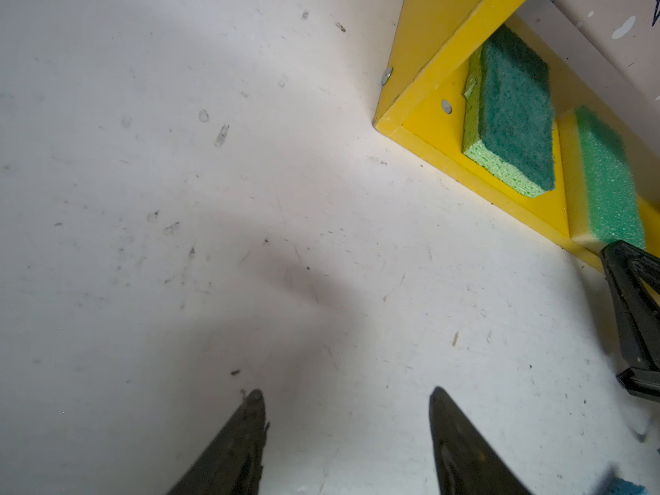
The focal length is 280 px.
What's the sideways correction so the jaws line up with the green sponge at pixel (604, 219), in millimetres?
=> 195 right
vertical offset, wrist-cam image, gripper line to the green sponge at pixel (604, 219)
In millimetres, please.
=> 8 up
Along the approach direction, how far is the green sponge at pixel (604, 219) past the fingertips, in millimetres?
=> 131
